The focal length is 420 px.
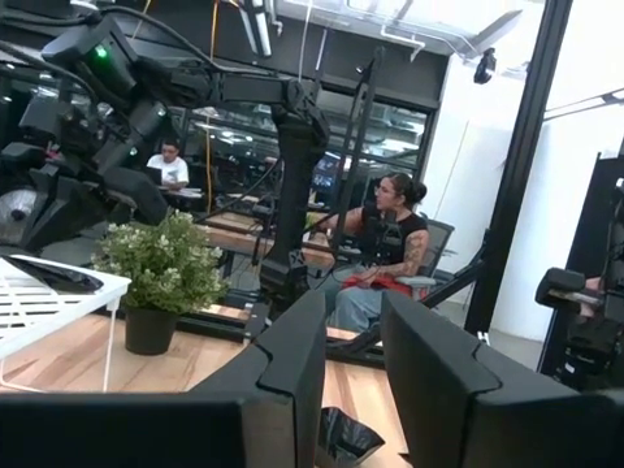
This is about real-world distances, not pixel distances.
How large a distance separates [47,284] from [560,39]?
83.2cm

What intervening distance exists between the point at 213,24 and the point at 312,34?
0.923 m

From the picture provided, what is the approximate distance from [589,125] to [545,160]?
15.35 inches

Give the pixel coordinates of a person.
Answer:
(386, 247)

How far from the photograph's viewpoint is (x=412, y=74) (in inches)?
162.41

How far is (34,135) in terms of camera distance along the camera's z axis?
39.3 cm

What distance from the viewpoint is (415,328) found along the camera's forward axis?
0.265 feet

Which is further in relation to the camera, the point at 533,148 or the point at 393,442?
the point at 533,148

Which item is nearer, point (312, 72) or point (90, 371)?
point (90, 371)

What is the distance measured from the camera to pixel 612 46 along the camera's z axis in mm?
2881

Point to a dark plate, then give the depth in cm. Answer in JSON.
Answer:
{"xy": [53, 272], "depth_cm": 43.0}

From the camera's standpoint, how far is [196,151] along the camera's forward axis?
12.567 feet

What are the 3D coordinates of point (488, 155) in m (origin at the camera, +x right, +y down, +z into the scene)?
(1.642, -0.732, 3.899)

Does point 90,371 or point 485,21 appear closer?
point 90,371

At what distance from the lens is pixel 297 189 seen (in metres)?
0.717

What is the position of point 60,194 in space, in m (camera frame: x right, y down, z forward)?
(-0.247, -0.039, 0.414)

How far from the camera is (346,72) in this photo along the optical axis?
4.016m

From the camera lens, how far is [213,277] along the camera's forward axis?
624mm

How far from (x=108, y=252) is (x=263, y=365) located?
1.966 feet
